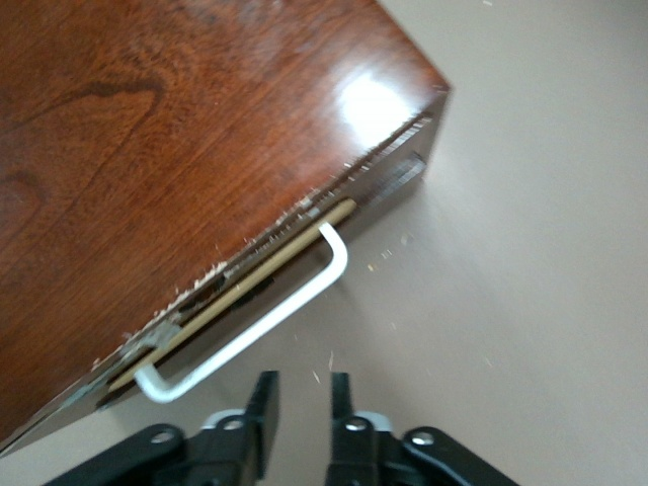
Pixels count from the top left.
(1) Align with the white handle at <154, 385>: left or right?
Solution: Left, I think.
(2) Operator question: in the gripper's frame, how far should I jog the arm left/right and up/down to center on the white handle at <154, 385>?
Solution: It's 106 mm left and 39 mm down.
